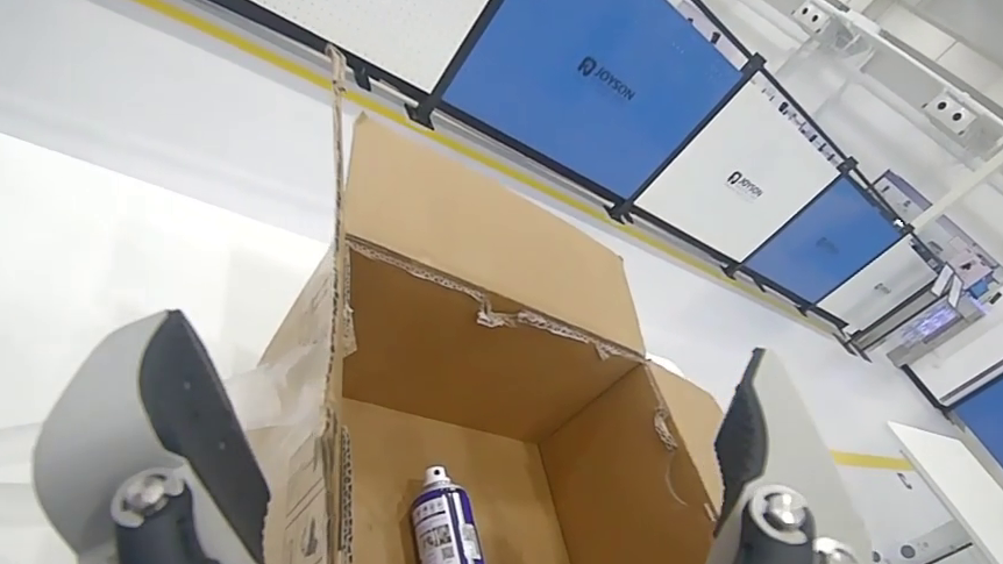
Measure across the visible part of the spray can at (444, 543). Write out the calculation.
True size ≈ 4.4 cm
Opposite edges: (416, 549), (478, 537)
Size in the image = √((478 - 416)² + (549 - 537)²) = 63 px
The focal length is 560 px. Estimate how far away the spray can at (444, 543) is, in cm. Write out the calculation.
Depth = focal length · true size / size in the image = 560 · 4.4 / 63 = 39.1 cm
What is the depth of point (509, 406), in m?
0.517
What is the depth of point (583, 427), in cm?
53.3
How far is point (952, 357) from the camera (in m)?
5.982
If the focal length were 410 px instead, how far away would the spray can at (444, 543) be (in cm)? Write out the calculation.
Depth = focal length · true size / size in the image = 410 · 4.4 / 63 = 28.6 cm
